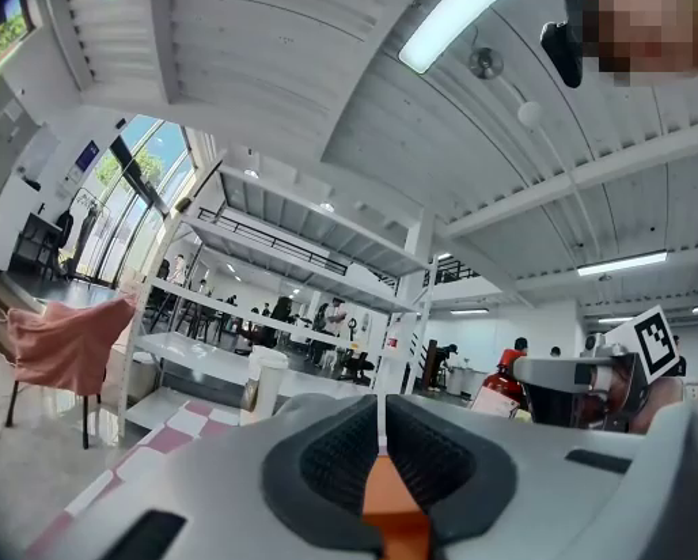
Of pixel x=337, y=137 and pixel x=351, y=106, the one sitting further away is pixel x=337, y=137.
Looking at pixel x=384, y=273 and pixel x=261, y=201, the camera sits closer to pixel x=261, y=201.
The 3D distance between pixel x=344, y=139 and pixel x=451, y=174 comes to 3.9 ft.
